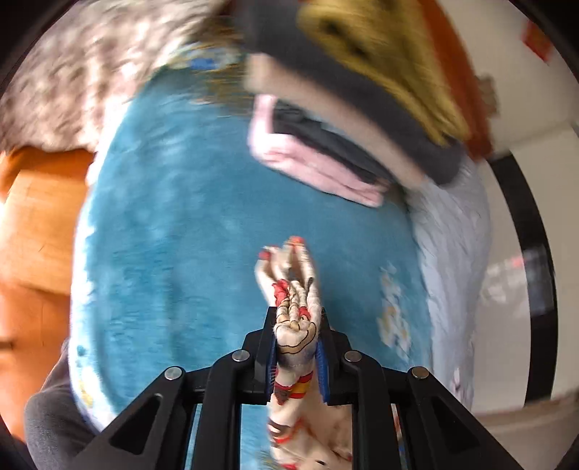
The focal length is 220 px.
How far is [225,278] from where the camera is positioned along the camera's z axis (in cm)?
22.5

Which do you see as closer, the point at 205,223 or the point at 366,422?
the point at 366,422

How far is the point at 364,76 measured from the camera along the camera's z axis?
0.172m

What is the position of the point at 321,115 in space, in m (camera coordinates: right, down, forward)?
(0.036, -0.174, 0.241)

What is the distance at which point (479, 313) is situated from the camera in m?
0.907

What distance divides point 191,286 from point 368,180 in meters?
0.364

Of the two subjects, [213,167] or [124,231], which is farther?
[213,167]

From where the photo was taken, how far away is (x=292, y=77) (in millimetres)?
193

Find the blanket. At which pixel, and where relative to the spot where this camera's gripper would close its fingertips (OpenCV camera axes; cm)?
[180,235], offset (-11.2, -5.3, 7.3)

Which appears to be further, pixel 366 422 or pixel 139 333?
pixel 139 333

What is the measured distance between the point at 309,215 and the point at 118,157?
0.279 metres

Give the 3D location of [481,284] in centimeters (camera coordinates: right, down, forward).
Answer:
(98.5, 16.1, 84.8)

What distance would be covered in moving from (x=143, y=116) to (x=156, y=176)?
0.101 m

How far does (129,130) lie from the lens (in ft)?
0.603

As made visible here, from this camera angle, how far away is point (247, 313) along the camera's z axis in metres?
0.229

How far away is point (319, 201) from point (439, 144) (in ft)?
0.721

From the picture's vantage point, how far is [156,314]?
168 millimetres

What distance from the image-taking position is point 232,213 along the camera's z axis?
0.822ft
